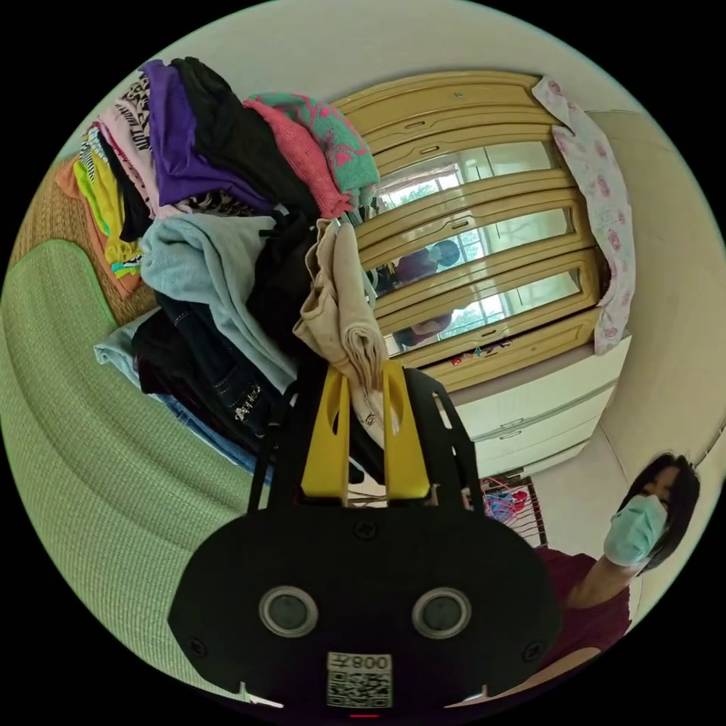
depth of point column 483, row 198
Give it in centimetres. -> I'd estimate 66.9 centimetres.
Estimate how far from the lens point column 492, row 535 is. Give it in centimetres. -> 4.3 centimetres from the camera.
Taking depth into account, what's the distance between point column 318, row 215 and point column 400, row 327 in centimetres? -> ~79.5 centimetres
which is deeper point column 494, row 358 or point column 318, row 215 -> The farther one is point column 494, row 358.
